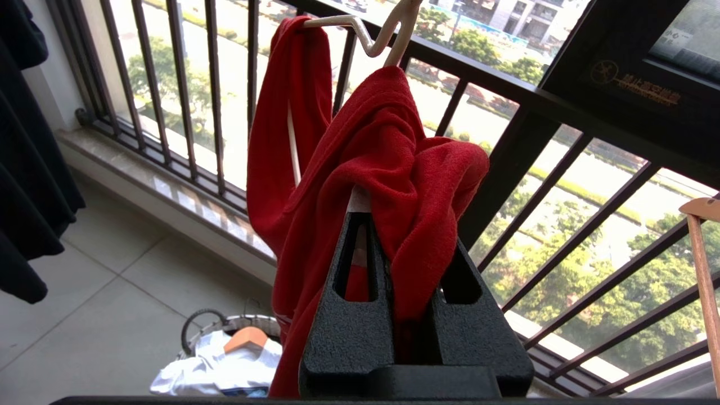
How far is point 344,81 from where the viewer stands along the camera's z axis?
81.5 centimetres

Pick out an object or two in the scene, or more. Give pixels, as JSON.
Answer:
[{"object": "garment", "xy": [394, 157]}]
